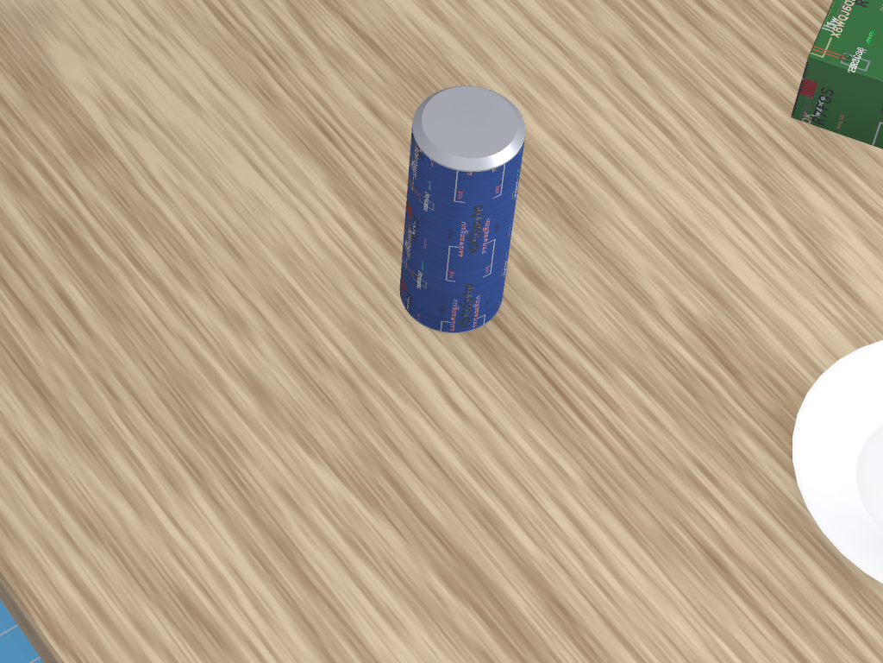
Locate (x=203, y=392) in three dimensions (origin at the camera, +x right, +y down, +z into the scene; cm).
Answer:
(-11.8, 3.0, 106.1)

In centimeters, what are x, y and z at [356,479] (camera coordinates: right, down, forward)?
(-4.1, 7.1, 103.7)

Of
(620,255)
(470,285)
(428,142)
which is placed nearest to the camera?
(428,142)

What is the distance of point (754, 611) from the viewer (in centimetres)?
100.7

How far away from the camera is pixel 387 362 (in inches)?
42.49

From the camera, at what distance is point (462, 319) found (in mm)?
1079

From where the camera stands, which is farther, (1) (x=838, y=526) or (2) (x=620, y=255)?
(2) (x=620, y=255)

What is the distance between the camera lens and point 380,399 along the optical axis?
106.5 centimetres

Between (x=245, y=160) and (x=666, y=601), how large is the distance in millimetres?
337

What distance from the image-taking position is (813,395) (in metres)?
1.06

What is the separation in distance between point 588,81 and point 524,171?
0.08 metres

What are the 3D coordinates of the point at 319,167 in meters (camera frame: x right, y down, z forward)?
(-0.066, -0.088, 1.153)

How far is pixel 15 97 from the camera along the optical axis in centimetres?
116.9

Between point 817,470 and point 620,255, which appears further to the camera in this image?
point 620,255

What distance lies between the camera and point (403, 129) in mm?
1173

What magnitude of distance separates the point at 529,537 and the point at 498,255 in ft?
0.45

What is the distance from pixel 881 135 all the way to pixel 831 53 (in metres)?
0.06

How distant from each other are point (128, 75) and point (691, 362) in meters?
0.35

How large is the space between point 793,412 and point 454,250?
19.3 cm

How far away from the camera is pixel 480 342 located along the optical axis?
1.09m

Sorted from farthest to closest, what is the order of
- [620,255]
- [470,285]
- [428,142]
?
[620,255] → [470,285] → [428,142]

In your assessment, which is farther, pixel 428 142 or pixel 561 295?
pixel 561 295

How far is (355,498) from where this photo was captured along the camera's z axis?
1030 millimetres
